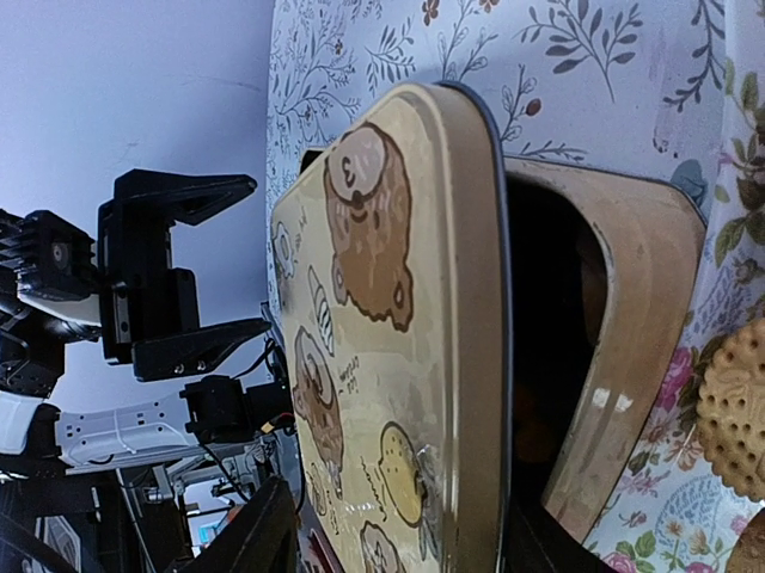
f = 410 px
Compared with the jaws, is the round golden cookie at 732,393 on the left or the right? Right.
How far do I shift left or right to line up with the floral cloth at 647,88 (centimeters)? 7.5 centimeters to the right.
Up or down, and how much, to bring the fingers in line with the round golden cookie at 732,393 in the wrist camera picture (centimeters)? 3.4 centimeters up.
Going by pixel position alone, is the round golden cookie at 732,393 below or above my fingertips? Above.
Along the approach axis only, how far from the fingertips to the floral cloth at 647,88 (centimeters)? 4.4 centimeters.
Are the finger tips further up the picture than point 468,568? Yes.
